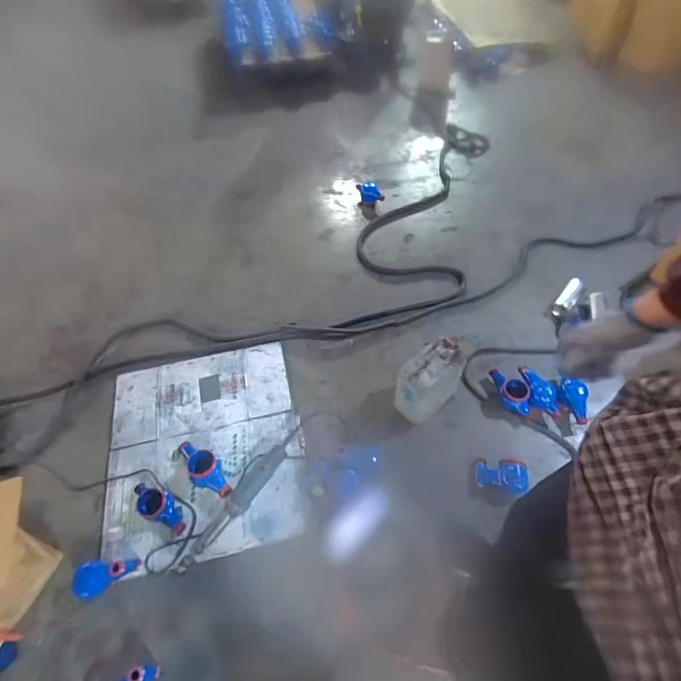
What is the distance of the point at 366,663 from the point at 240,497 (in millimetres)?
512

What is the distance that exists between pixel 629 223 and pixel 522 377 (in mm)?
872

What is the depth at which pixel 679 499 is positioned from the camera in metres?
0.377

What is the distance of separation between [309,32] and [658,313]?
7.201 ft

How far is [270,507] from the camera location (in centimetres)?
115.3

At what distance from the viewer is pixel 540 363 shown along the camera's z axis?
1.325 m

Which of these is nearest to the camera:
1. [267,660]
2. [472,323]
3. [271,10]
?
[267,660]

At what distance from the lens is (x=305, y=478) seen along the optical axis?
3.932ft

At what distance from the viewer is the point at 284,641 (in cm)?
103.3

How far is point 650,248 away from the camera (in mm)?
1509

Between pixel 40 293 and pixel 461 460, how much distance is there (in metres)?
1.754

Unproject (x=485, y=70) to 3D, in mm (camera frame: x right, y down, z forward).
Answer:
(786, -1463, 2261)

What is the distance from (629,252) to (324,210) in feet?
3.869

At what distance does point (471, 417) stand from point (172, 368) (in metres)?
0.998

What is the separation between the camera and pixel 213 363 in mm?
1426

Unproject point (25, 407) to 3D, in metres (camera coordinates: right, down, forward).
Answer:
(-1.003, 0.215, 1.329)

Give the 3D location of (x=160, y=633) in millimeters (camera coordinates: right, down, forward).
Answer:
(-438, 711, 1011)

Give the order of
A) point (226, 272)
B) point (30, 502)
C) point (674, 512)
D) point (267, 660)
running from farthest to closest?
point (226, 272)
point (30, 502)
point (267, 660)
point (674, 512)

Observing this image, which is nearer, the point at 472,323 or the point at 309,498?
the point at 309,498

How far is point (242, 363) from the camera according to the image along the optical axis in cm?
142.6

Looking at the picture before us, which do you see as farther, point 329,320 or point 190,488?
point 329,320

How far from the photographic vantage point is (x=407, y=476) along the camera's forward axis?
1.211 meters

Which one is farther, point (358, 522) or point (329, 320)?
point (329, 320)
